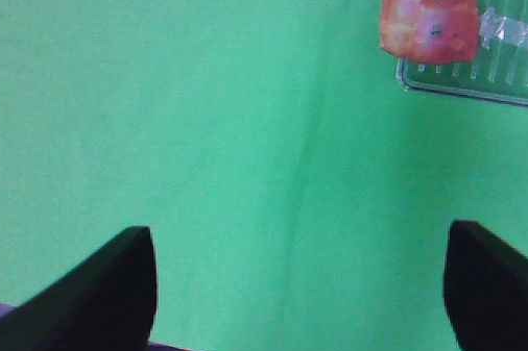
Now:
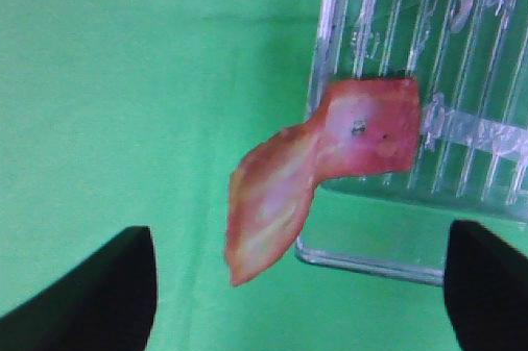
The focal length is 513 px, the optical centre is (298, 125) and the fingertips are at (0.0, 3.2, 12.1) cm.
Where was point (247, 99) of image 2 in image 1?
[357, 14]
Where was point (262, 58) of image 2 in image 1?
out of view
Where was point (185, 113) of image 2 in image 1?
[312, 25]
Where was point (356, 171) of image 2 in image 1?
[435, 61]
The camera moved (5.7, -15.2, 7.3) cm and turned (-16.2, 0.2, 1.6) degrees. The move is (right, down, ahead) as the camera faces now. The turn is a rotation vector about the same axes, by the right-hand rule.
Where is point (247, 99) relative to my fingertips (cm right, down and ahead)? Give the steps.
Match in image 1: (357, 14)
Lens distortion: small
Corrected for the turn = (357, 14) rotated by (16.2, -0.2, -1.6) degrees = (356, -154)
Disparity in y = -154 − 99 = -253 px
Pixels from centre = -154 − 125 = -279 px
Depth = (focal length × move down − pixels from centre × move ahead) / disparity = (513 × (-15.2) − (-279) × 7.3) / (-253) = (-7797.6 − (-2036.7)) / (-253) = -5760.9 / (-253) = 22.8 cm
Right of the camera = (x − centre x) × depth / focal length = (247 − 298) × 22.8 / 513 = -2.3 cm
Down from the camera = (y − centre y) × depth / focal length = (99 − 125) × 22.8 / 513 = -1.2 cm
From the fingertips = (right, down, depth) − fingertips = (-2.3, -1.2, 22.8) − (0.0, 3.2, 12.1) = (-2.3, -4.4, 10.7) cm
If I closed now, would that point be between the fingertips? no
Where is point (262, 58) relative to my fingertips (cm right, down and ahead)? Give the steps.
Match in image 1: out of view, so can't triangulate
Depth by eye ≈ 22.4 cm
Right of the camera = (x − centre x) × depth / focal length = (262 − 298) × 22.4 / 513 = -1.6 cm
Down from the camera = (y − centre y) × depth / focal length = (58 − 125) × 22.4 / 513 = -2.9 cm
From the fingertips = (right, down, depth) − fingertips = (-1.6, -2.9, 22.4) − (0.0, 3.2, 12.1) = (-1.6, -6.1, 10.3) cm
If I closed now, would that point be between the fingertips? no
